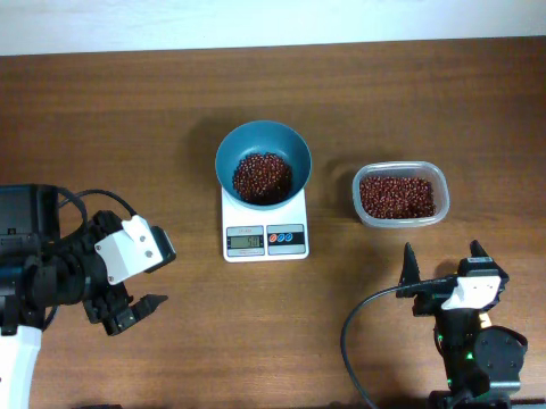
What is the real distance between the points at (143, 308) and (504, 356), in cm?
41.6
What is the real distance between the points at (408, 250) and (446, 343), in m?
0.136
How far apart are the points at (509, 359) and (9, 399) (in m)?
0.516
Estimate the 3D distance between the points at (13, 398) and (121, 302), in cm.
17.5
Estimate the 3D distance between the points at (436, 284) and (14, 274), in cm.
52.3
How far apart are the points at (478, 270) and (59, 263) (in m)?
0.575
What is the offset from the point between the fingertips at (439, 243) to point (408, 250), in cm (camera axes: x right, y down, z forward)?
-5.1, 0.8, -1.9
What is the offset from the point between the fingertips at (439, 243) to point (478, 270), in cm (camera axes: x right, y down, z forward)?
5.3, 3.9, -0.9
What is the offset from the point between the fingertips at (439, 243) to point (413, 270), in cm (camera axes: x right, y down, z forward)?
-5.4, 3.4, -4.9
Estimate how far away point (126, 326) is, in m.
0.604
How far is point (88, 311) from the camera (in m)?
0.607
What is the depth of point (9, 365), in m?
0.417
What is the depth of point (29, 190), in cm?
50.0
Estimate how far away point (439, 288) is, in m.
0.699
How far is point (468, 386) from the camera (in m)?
0.655
